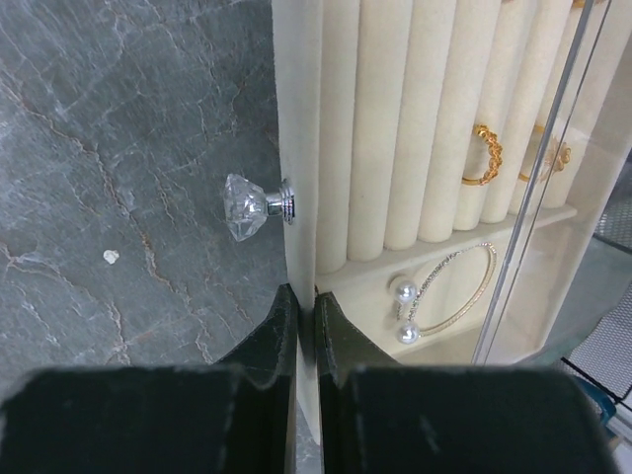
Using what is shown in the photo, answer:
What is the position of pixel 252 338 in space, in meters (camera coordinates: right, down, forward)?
(-0.015, 0.024, 0.092)

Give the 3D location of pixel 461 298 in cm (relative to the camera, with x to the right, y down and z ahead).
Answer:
(9.2, 3.8, 24.1)

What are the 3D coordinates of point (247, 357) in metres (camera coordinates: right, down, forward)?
(-0.014, 0.025, 0.080)

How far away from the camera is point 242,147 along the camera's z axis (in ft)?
0.600

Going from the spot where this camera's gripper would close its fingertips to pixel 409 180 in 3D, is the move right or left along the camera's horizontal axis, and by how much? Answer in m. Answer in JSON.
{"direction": "right", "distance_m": 0.046}

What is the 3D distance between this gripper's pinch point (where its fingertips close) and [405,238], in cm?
7.2

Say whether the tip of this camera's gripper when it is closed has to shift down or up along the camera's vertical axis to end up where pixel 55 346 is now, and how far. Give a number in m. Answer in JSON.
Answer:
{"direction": "down", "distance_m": 0.032}

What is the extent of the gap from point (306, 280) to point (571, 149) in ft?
0.602

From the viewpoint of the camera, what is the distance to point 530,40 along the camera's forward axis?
0.586 ft

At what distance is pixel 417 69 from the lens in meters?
0.157

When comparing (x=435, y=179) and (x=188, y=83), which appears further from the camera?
(x=435, y=179)

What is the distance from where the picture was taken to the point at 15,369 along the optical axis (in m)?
0.182

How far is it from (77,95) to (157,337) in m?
0.129

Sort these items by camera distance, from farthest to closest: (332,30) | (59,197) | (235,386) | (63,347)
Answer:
1. (63,347)
2. (59,197)
3. (332,30)
4. (235,386)

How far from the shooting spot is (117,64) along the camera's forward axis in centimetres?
14.3

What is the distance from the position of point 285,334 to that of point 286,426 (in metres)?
0.040

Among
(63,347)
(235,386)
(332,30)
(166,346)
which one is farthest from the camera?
(166,346)

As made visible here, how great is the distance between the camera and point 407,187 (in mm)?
183

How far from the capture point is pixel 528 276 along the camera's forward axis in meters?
0.254

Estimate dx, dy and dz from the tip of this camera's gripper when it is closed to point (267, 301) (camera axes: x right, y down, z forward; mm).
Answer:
(-27, 19, 90)

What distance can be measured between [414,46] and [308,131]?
0.254ft

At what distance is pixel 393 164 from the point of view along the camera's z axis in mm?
174

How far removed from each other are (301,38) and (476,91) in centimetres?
11.1

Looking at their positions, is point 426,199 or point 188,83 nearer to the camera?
point 188,83

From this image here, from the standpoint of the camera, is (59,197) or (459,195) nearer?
(59,197)

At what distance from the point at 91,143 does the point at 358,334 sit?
5.10 inches

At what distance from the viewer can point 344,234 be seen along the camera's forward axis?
168 millimetres
